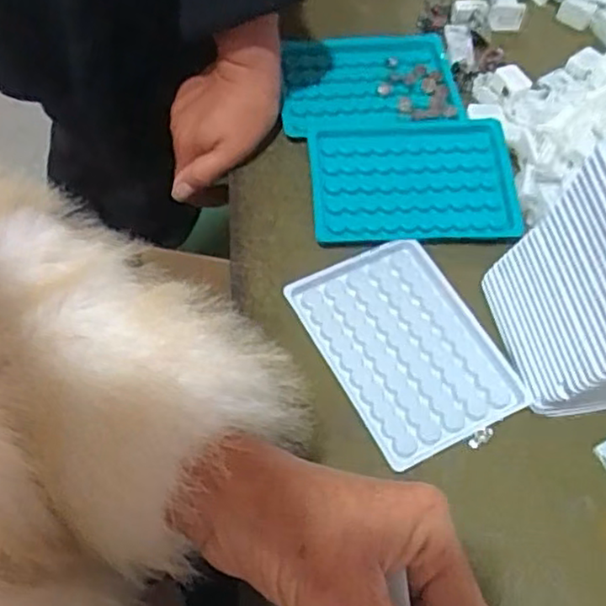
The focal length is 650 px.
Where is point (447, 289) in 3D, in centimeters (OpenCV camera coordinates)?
(8.9, -0.7, 41.2)

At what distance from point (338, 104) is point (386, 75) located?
50mm

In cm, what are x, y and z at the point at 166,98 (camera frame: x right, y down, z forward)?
(-12.3, -17.9, 58.9)

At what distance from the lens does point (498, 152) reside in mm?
468

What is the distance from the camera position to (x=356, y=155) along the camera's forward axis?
0.46 metres

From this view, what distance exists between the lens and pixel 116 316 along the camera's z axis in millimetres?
251

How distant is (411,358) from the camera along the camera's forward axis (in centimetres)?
38.5

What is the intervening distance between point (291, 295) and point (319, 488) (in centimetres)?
18.5

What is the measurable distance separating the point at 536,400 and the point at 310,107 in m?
0.26

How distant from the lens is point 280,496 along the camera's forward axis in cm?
22.0

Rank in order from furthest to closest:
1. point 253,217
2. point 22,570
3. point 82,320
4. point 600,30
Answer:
point 600,30 > point 253,217 > point 82,320 > point 22,570

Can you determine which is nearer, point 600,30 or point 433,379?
point 433,379

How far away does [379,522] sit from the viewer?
0.729 feet

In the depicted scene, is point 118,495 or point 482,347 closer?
point 118,495

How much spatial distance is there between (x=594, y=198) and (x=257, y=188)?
0.21m

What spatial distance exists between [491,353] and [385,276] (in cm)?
7.9

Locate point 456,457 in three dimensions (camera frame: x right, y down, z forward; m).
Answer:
(0.084, 0.086, 0.354)

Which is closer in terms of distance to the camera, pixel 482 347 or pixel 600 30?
pixel 482 347

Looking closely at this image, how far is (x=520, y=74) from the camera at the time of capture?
0.50 m

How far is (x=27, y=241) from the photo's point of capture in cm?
27.3

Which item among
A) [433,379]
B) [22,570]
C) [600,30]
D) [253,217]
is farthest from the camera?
[600,30]

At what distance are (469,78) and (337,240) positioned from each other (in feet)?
0.61

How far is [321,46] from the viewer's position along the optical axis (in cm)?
51.3
